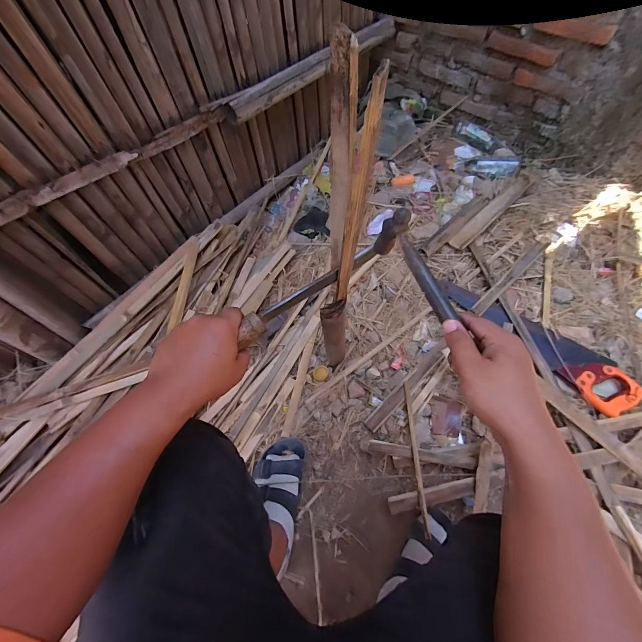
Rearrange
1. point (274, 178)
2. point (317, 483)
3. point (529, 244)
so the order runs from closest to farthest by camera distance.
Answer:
point (317, 483) < point (529, 244) < point (274, 178)

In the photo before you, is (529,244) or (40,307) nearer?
(40,307)

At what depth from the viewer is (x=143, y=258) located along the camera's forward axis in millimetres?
907

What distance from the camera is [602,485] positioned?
2.113 ft

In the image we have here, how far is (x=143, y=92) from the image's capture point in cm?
71.7

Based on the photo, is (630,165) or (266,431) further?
(630,165)

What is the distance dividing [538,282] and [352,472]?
0.721 metres

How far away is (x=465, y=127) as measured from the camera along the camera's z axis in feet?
3.943

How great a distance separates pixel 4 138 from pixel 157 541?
736mm

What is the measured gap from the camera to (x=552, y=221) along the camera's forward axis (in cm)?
100.2

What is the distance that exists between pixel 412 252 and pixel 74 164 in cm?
74.5

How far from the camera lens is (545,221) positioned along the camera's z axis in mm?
1007

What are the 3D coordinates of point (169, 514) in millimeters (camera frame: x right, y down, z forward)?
(-166, 212, 356)

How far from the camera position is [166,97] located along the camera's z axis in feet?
2.476

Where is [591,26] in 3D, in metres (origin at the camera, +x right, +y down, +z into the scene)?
(0.735, -0.801, 0.884)

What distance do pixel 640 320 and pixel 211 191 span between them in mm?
1212

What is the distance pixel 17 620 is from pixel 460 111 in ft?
5.240

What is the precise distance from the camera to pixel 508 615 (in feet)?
0.874

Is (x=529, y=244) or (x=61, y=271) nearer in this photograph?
(x=61, y=271)

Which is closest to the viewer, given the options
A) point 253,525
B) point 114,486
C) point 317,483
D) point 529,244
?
point 114,486

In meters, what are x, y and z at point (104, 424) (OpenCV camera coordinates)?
(-0.186, 0.089, 0.279)

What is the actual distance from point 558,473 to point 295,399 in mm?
605

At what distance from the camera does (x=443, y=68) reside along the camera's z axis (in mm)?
1183
